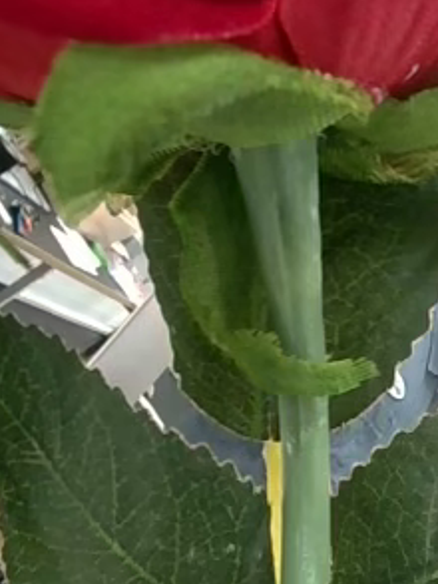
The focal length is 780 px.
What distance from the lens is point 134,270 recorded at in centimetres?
323.3

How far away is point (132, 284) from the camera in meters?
3.145

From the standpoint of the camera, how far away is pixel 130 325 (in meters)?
1.915

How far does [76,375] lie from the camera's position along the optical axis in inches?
4.09
